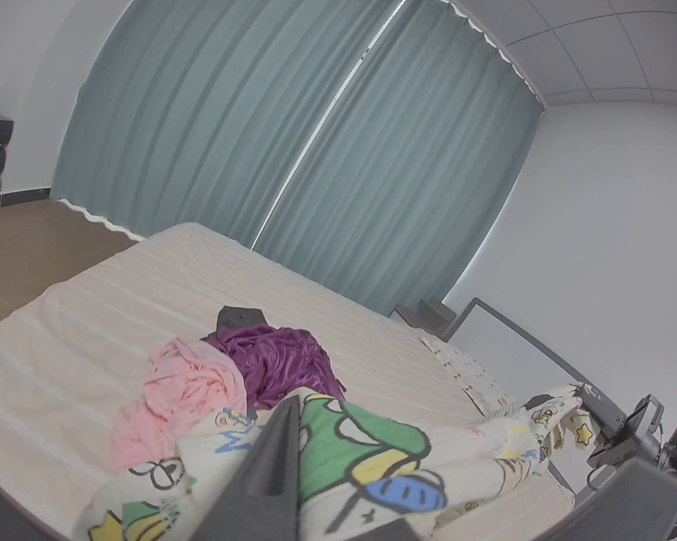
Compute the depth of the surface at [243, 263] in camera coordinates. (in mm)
1018 mm
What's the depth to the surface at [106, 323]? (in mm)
314 mm
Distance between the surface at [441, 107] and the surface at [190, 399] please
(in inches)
82.1 in
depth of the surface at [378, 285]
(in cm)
186.6 cm
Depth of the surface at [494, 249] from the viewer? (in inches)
72.1 in
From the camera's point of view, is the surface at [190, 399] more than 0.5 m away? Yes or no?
no
